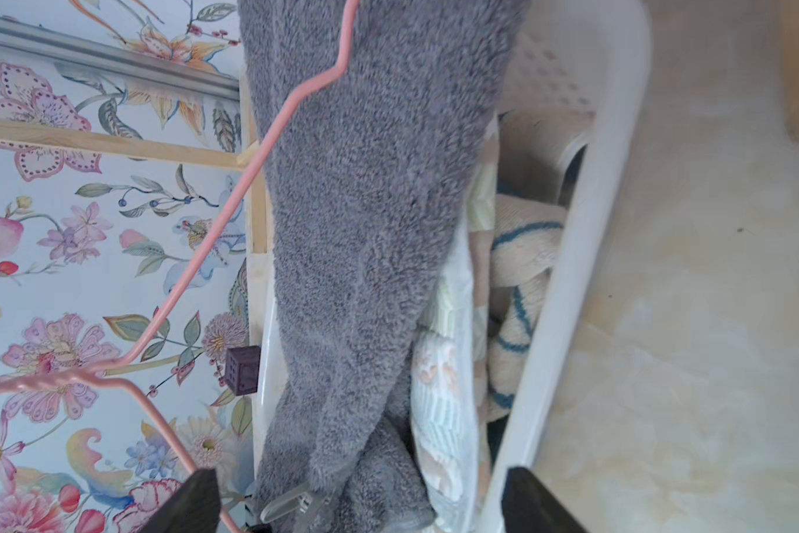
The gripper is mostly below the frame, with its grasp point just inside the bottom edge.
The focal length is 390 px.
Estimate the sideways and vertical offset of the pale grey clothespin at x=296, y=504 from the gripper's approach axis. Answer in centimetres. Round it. It's 4 centimetres left and 15 centimetres down.
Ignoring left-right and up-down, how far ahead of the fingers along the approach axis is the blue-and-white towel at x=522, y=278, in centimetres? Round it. Approx. 11 centimetres.
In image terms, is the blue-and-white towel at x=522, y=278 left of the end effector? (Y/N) N
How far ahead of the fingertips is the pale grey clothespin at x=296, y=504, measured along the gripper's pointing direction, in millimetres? Roughly 102 millimetres.
